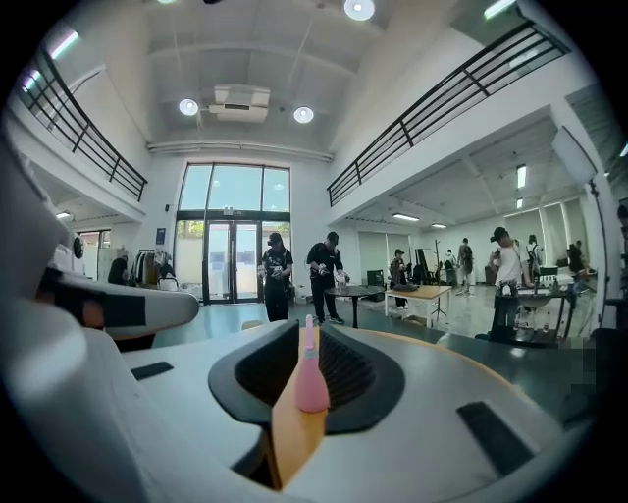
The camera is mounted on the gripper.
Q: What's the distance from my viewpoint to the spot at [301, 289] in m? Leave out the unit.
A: 3.10
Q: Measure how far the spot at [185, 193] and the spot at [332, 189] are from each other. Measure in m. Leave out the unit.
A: 3.60
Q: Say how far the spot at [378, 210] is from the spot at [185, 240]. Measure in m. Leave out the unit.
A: 4.43
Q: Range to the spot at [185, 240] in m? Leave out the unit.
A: 2.72
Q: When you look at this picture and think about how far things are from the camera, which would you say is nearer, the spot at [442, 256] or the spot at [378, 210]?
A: spot at [378, 210]
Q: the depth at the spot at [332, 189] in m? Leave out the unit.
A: 3.59
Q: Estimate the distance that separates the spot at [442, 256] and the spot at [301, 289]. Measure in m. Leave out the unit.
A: 4.59
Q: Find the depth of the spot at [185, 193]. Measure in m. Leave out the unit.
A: 2.75
